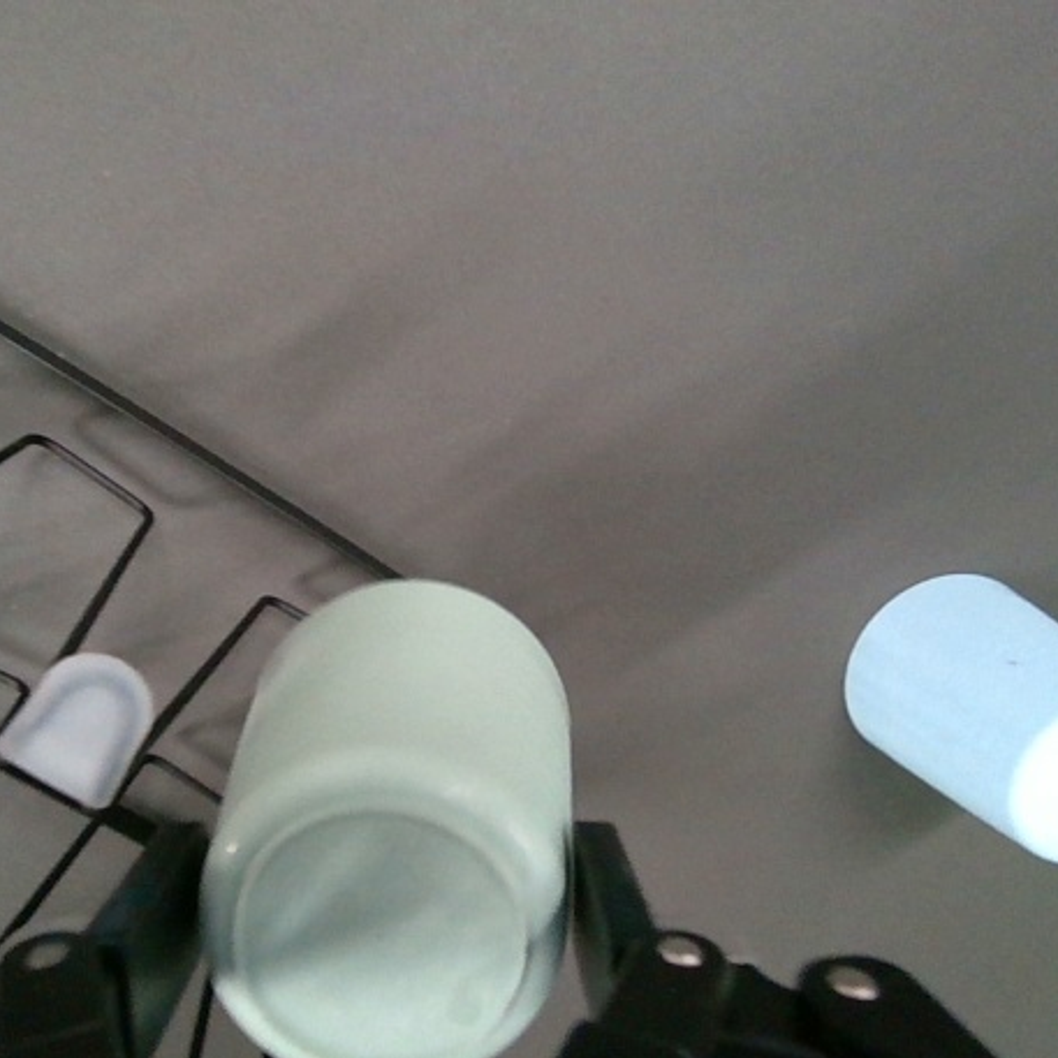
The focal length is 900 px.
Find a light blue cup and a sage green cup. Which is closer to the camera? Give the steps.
Light blue cup: pixel (1015, 721), depth ≈ 26.4 cm
Sage green cup: pixel (387, 878), depth ≈ 12.7 cm
Compare the depths: 12.7 < 26.4
Closer to the camera: sage green cup
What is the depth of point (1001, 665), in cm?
27.9
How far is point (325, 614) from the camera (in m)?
0.199
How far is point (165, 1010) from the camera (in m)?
0.137
